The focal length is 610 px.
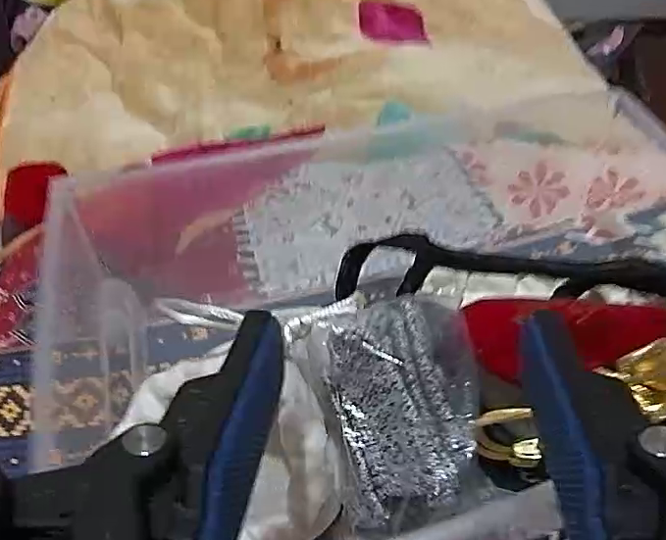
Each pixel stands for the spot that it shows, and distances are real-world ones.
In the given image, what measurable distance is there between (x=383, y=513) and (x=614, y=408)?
0.103 m

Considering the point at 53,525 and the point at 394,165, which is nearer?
the point at 53,525

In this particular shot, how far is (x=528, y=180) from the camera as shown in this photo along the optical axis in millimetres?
278

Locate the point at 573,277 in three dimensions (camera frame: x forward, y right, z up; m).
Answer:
(0.238, 0.099, -0.005)

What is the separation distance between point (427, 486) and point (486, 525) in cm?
3.7

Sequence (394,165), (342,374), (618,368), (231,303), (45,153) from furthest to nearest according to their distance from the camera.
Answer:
1. (45,153)
2. (231,303)
3. (394,165)
4. (342,374)
5. (618,368)

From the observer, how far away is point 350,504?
0.175m

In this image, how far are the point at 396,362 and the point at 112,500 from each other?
0.120 m

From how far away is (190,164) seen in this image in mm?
226

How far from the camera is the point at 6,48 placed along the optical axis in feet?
2.206

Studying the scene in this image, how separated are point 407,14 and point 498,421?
0.616 m

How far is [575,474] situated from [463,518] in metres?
0.060

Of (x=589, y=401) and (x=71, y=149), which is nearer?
(x=589, y=401)

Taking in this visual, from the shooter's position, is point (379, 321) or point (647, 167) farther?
point (647, 167)

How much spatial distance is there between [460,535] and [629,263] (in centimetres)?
13.6

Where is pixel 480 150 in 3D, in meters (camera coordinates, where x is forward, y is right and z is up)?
(0.258, 0.065, 0.053)

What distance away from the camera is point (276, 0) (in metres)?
0.660

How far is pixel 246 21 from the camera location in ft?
2.152

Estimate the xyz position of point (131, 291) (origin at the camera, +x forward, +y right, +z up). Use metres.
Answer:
(0.263, -0.091, -0.012)

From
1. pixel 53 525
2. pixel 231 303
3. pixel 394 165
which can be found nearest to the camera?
pixel 53 525

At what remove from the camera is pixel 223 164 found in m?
0.229

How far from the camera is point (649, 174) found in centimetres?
25.9

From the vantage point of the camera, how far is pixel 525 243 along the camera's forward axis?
0.291m
